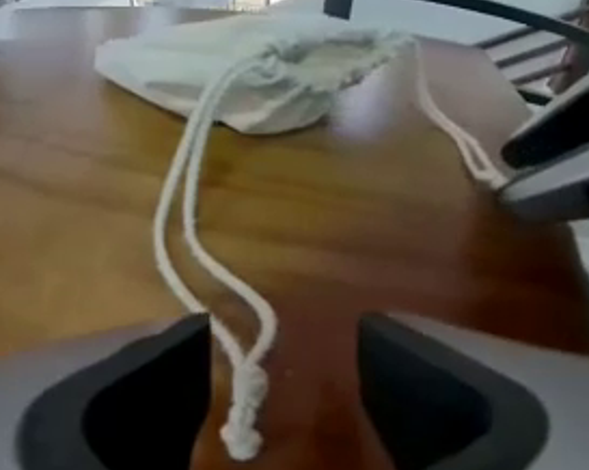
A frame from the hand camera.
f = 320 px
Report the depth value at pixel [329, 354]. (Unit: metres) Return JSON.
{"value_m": 0.141}
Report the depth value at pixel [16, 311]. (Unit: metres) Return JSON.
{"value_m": 0.134}
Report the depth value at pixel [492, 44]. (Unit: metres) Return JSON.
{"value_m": 1.642}
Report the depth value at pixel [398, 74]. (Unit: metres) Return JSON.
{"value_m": 0.327}
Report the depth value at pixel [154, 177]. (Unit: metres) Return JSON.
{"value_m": 0.200}
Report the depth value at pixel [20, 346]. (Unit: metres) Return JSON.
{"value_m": 0.125}
